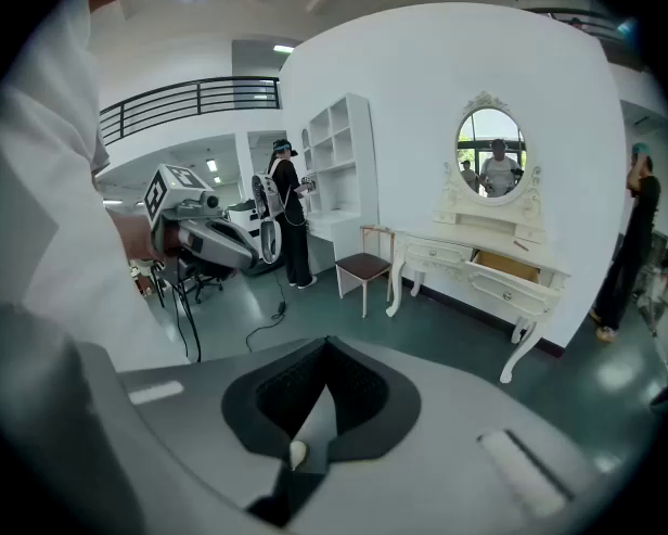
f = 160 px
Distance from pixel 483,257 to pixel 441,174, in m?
Around 0.723 metres.
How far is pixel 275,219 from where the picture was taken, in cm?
The depth is 162.5 centimetres.
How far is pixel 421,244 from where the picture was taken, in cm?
89.6 centimetres from the camera.
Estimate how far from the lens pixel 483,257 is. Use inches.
Estimated at 27.0 inches.
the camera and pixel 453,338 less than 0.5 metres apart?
No
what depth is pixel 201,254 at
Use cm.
That's 17.2 centimetres.
